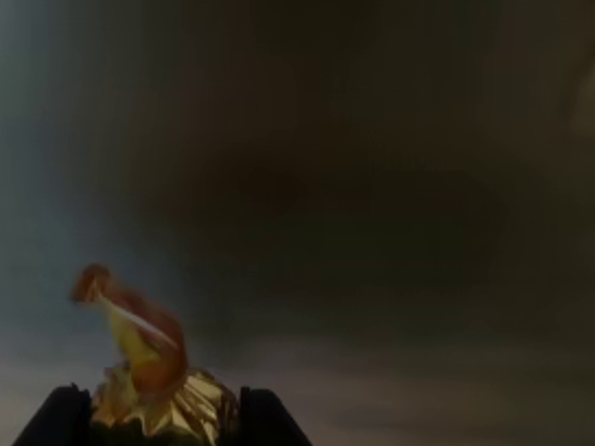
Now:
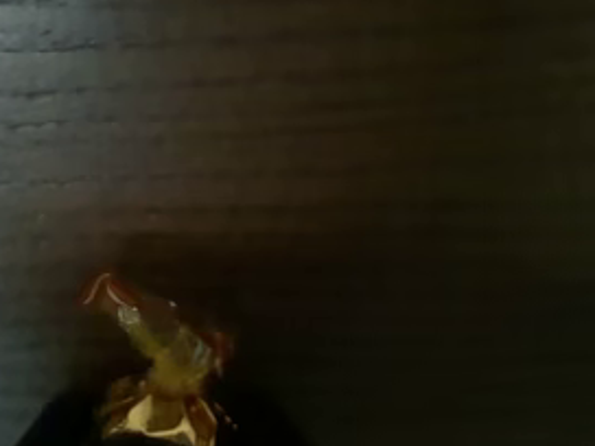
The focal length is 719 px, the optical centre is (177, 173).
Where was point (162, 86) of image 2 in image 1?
out of view
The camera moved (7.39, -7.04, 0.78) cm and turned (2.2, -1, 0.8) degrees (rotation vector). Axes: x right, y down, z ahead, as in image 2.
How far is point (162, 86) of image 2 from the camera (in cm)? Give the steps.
Match in image 1: out of view, so can't triangulate
Depth by eye ≈ 8.2 cm
